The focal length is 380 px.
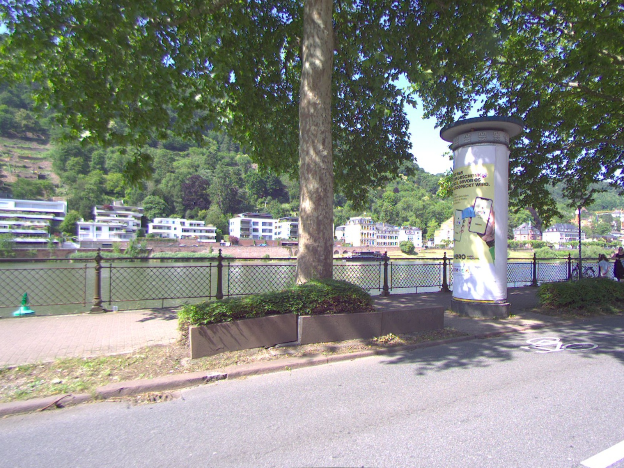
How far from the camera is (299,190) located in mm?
6832

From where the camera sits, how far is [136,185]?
8.46m

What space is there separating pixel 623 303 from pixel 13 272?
1452cm

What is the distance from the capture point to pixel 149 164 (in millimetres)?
8765

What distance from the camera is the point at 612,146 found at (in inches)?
729

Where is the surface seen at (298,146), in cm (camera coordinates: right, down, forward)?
(-24, -150, 688)

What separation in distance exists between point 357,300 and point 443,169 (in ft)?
51.1

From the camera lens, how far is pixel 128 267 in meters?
8.64

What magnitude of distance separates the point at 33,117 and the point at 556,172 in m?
19.8

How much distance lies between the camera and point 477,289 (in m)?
8.35

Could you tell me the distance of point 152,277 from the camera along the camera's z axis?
8.78 meters

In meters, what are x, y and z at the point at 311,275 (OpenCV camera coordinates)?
(0.00, 0.68, 6.59)

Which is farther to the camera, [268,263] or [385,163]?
[385,163]

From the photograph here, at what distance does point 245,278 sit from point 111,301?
2.90 metres

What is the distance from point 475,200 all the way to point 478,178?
48cm

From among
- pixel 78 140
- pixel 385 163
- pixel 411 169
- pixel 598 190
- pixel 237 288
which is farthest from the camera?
pixel 598 190

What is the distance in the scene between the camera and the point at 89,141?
27.1 ft

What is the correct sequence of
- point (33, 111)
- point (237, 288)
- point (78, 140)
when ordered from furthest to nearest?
point (237, 288), point (33, 111), point (78, 140)

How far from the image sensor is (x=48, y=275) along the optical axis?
8044 millimetres

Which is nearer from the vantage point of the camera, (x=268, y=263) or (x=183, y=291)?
(x=183, y=291)

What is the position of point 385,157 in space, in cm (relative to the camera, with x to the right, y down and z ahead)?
(274, -272, 1416)

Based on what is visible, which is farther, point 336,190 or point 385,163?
point 336,190

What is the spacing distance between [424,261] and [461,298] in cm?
395
